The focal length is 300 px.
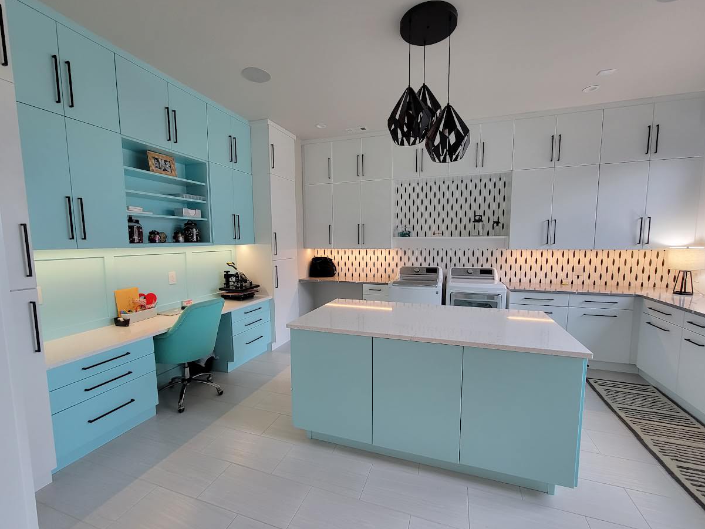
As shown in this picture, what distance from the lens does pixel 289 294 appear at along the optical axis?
4.12m

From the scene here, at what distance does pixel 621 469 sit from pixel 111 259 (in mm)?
3923

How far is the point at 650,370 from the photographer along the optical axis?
2848mm

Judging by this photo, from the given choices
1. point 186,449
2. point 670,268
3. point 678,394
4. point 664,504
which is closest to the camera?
point 664,504

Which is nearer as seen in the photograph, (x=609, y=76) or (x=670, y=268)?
(x=609, y=76)

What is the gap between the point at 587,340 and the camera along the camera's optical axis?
3190 millimetres

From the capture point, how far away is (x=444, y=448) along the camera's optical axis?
5.83ft

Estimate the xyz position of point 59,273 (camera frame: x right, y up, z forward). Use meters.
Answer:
(-2.09, -0.07, 2.21)

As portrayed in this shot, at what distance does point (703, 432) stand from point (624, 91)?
2.95 metres

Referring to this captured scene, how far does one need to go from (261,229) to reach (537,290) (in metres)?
3.26

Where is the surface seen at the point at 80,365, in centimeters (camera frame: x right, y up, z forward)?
(-167, -62, 190)

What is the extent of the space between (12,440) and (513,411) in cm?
188

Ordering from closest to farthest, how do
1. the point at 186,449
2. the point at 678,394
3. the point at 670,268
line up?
the point at 186,449
the point at 678,394
the point at 670,268

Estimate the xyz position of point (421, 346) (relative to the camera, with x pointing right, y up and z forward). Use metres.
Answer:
(0.40, -0.47, 1.75)

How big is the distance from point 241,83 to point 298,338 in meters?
2.32

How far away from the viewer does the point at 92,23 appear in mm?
1999

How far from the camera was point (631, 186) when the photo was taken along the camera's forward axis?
3.18m

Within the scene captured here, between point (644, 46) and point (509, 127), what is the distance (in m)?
1.39

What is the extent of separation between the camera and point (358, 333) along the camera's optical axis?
1846 mm

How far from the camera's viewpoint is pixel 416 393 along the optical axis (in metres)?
1.80

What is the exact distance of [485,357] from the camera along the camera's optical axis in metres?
1.65

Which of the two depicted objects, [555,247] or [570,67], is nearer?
[570,67]

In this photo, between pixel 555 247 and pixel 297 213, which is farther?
pixel 297 213
